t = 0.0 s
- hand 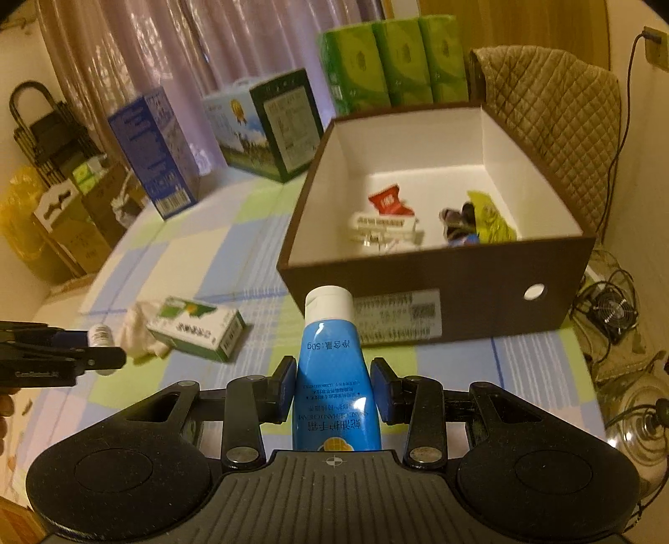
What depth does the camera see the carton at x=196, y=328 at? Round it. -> 13 in.
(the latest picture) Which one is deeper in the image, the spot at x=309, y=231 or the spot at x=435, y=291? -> The spot at x=309, y=231.
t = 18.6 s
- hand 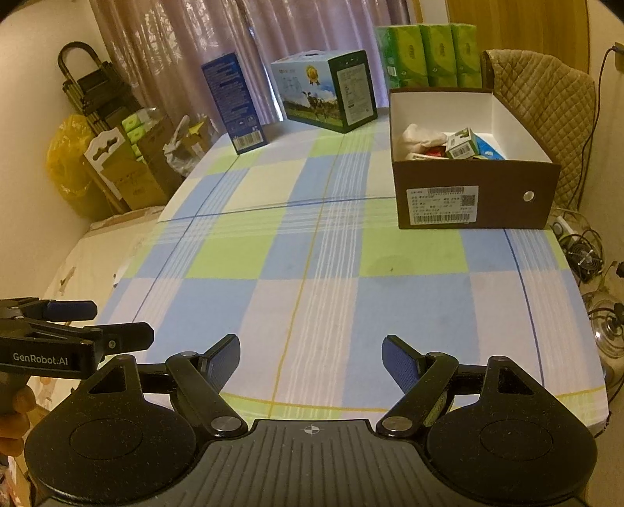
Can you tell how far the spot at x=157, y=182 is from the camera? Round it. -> 48 in.
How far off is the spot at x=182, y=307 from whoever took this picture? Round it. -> 17 in.
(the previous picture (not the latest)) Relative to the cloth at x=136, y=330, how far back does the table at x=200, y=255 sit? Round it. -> 6 in.
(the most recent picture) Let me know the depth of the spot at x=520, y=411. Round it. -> 2 in.
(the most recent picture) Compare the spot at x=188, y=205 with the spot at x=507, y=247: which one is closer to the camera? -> The spot at x=507, y=247.
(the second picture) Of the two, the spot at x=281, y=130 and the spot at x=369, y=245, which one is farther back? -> The spot at x=281, y=130.
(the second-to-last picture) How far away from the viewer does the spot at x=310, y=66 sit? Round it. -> 47 in.
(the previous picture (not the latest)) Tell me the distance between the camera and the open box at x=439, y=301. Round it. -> 9 in.
